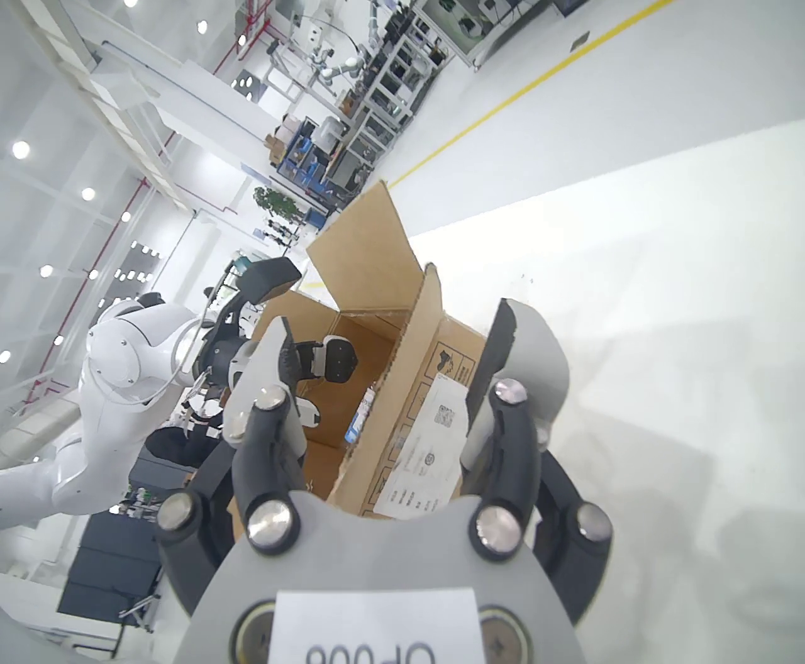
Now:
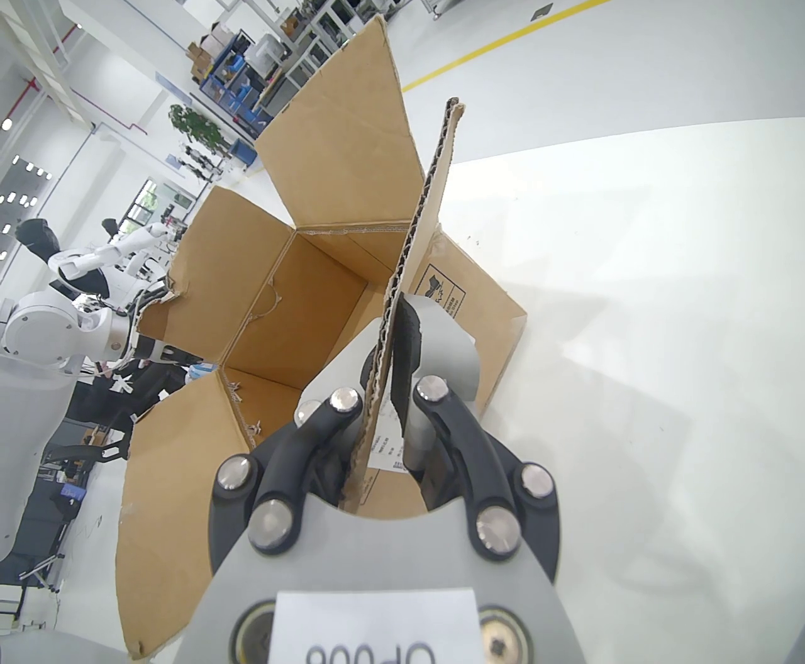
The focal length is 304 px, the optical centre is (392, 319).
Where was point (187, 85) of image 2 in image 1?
[266, 170]
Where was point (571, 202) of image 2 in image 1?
[624, 230]
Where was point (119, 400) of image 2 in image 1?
[213, 445]
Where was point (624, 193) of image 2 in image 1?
[679, 215]
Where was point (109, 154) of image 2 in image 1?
[207, 233]
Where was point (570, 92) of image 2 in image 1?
[619, 112]
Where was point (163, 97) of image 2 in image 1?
[248, 182]
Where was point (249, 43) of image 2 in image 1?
[314, 126]
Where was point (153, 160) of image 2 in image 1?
[242, 234]
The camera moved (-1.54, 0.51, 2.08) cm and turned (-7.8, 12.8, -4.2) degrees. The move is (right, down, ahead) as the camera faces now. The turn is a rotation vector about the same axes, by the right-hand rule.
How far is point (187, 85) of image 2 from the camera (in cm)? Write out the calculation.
Match in image 1: (266, 170)
Lens distortion: too large to triangulate
Depth ≈ 438.4 cm
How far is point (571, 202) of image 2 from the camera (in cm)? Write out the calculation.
Match in image 1: (624, 230)
Lens distortion: too large to triangulate
Depth ≈ 33.9 cm
